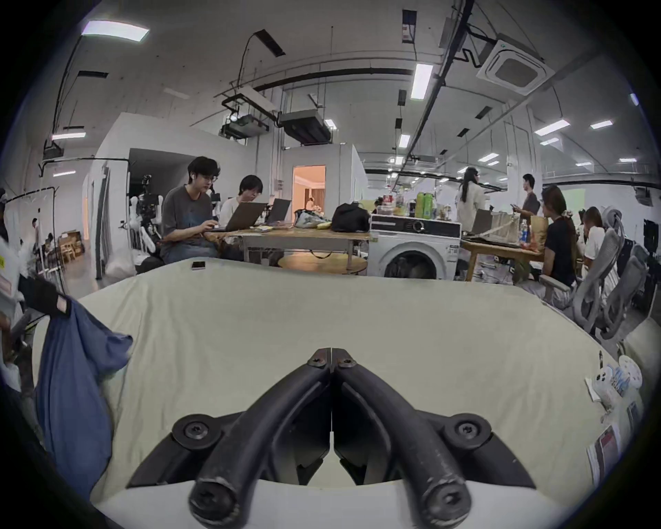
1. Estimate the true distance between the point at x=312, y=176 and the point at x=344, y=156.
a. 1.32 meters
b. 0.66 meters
a.
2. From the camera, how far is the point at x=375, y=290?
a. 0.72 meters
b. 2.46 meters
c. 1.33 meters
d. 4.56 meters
a.
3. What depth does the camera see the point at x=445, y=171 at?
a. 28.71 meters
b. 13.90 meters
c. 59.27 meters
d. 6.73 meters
d.
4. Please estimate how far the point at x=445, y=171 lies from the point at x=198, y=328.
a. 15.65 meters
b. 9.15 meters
b.
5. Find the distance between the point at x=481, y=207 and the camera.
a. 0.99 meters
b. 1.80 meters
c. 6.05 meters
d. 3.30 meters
b.
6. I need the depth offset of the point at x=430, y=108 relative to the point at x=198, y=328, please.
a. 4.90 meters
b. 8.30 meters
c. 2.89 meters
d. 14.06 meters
c.
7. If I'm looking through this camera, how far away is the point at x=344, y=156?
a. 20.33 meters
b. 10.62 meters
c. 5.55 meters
c.
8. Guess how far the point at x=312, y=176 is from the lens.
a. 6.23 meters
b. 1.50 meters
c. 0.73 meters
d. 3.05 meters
a.
